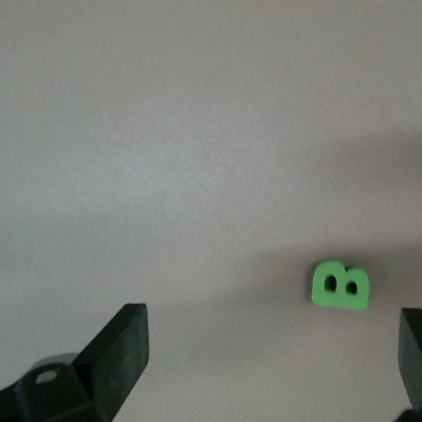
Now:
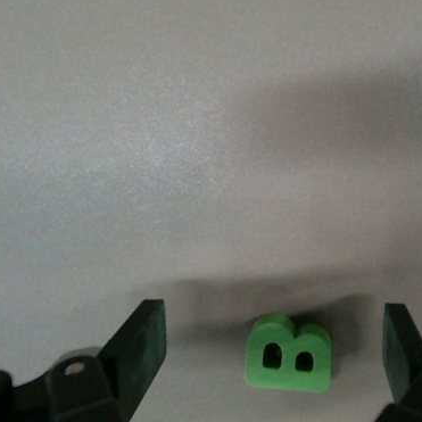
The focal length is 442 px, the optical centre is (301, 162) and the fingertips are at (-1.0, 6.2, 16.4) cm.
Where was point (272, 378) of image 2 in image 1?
[330, 299]
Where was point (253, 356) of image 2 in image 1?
[317, 284]
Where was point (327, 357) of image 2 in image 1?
[366, 286]
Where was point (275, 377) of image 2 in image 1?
[332, 298]
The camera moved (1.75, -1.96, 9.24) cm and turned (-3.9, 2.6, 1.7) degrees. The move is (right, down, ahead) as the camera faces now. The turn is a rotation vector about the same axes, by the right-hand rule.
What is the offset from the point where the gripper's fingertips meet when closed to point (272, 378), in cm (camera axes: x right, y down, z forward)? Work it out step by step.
Same point in image 1: (330, 299)
Lens distortion: small
With the camera's turn undone = (330, 299) rotated by (3.9, -2.6, -1.7) degrees = (313, 266)
Shift in y = 266 − 378 = -112 px
Pixels from centre = 266 − 162 = 104 px
Depth = (focal length × move down − pixels from centre × move ahead) ÷ shift = (442 × (-1.96) − 104 × 9.24) ÷ (-112) = (-866.32 − 960.96) ÷ (-112) = -1827.28 ÷ (-112) = 16.3 cm
Right of the camera = (x − centre x) × depth ÷ focal length = (272 − 301) × 16.3 ÷ 442 = -1.1 cm
Down from the camera = (y − centre y) × depth ÷ focal length = (378 − 162) × 16.3 ÷ 442 = 8.0 cm
From the fingertips = (right, down, depth) − fingertips = (-1.1, 8.0, 16.3) − (-1.0, 6.2, 16.4) = (-0.1, 1.8, -0.1) cm
Is that point where the fingertips would close? maybe
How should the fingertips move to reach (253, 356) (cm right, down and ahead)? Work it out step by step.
Same point in image 1: (317, 284)
Lens distortion: small
With the camera's turn undone = (317, 284) rotated by (3.9, -2.6, -1.7) degrees = (300, 252)
Shift in y = 252 − 356 = -104 px
Pixels from centre = 252 − 162 = 90 px
Depth = (focal length × move down − pixels from centre × move ahead) ÷ shift = (442 × (-1.96) − 90 × 9.24) ÷ (-104) = (-866.32 − 831.6) ÷ (-104) = -1697.92 ÷ (-104) = 16.3 cm
Right of the camera = (x − centre x) × depth ÷ focal length = (253 − 301) × 16.3 ÷ 442 = -1.8 cm
Down from the camera = (y − centre y) × depth ÷ focal length = (356 − 162) × 16.3 ÷ 442 = 7.2 cm
From the fingertips = (right, down, depth) − fingertips = (-1.8, 7.2, 16.3) − (-1.0, 6.2, 16.4) = (-0.8, 1.0, -0.1) cm
Is that point where the fingertips would close? yes
